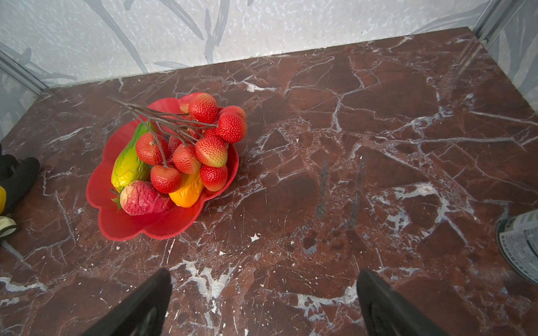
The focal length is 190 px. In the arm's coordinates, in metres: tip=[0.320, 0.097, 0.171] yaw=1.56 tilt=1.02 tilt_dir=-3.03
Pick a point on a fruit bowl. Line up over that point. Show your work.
Fruit bowl: pixel (165, 224)
Where the gripper would land: (286, 285)
Offset right in the picture ≈ -0.160 m
Offset up in the picture ≈ 0.070 m
Picture right, in the arm's axes = (cos(yaw), sin(yaw)) = (cos(1.56), sin(1.56)) = (0.011, 1.000)
Picture up, in the arm's axes = (-sin(yaw), cos(yaw)) = (-1.000, 0.011)
Move = offset right × picture right + offset up × picture up = -0.160 × (0.011, 1.000) + 0.070 × (-1.000, 0.011) = (-0.072, -0.159) m
New position = tip + move = (0.320, 0.097) + (-0.072, -0.159) = (0.248, -0.062) m
Distance to move = √((-0.072)² + (-0.159)²) = 0.175 m
Lined up already (within 0.02 m)? 0.175 ≥ 0.02, so no
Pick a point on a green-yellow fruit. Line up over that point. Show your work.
Green-yellow fruit: pixel (129, 170)
Where the gripper would land: (286, 285)
Offset right in the picture ≈ -0.228 m
Offset up in the picture ≈ 0.147 m
Picture right, in the arm's axes = (cos(yaw), sin(yaw)) = (cos(1.56), sin(1.56)) = (0.011, 1.000)
Picture up, in the arm's axes = (-sin(yaw), cos(yaw)) = (-1.000, 0.011)
Move = offset right × picture right + offset up × picture up = -0.228 × (0.011, 1.000) + 0.147 × (-1.000, 0.011) = (-0.150, -0.226) m
New position = tip + move = (0.320, 0.097) + (-0.150, -0.226) = (0.170, -0.129) m
Distance to move = √((-0.150)² + (-0.226)²) = 0.271 m
Lined up already (within 0.02 m)? 0.271 ≥ 0.02, so no
